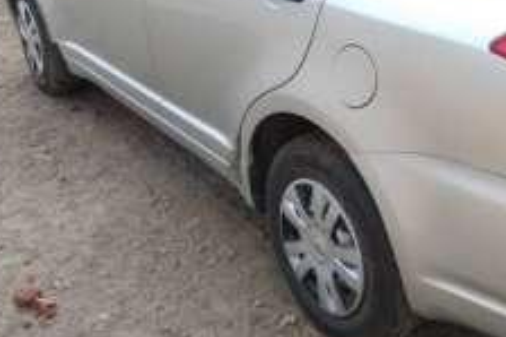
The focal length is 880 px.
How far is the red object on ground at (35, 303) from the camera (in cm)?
303.3
